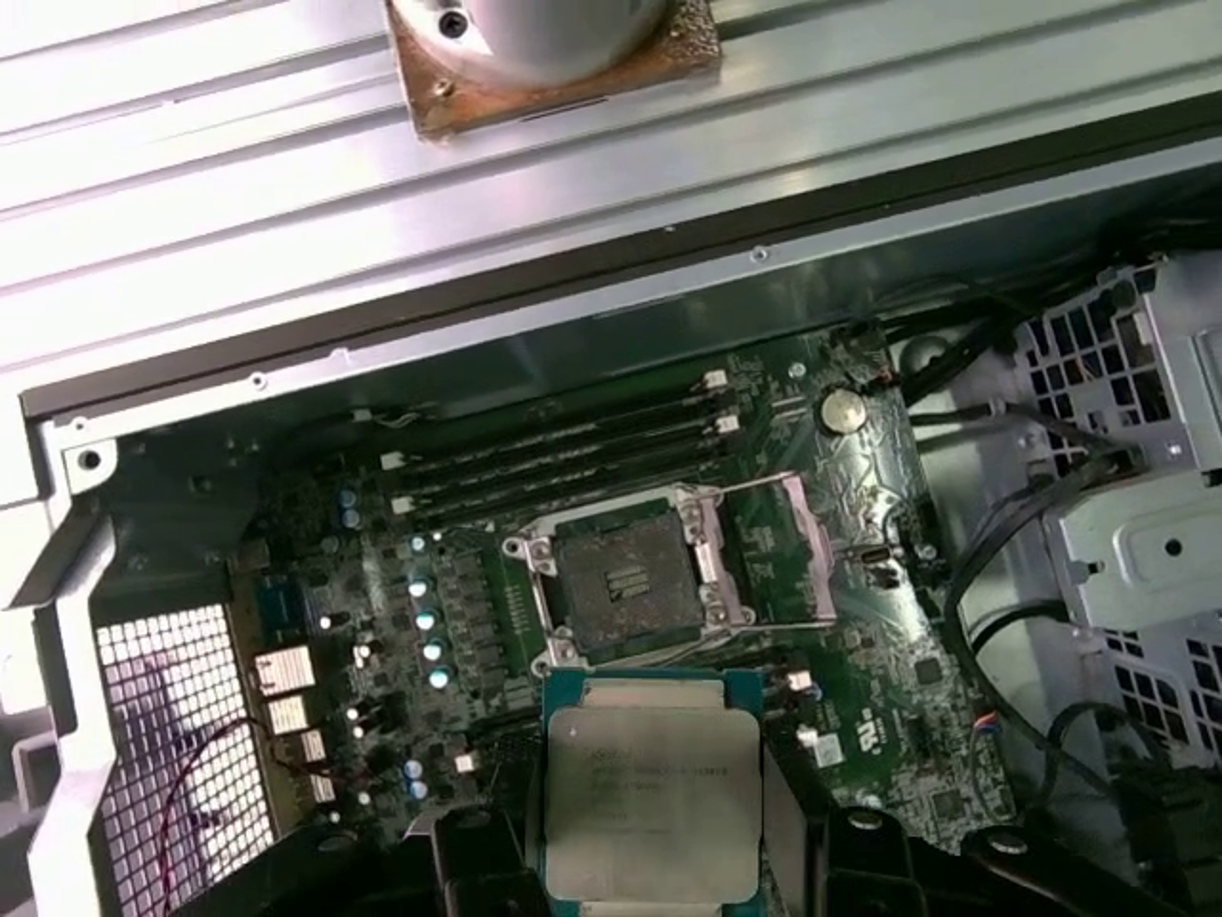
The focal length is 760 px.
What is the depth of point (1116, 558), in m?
0.260
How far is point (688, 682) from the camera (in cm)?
16.0
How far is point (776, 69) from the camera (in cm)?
37.9
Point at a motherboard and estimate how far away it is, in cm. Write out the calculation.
Pixel: (718, 511)
Edge pixels: (261, 686), (933, 583)
Apparent span = sqrt((933 - 261)**2 + (686 - 583)**2) = 680 px
Physical span ~ 29.4 cm
Distance = focal length * physical span / apparent span = 760 * 29.4 / 680 = 32.9 cm
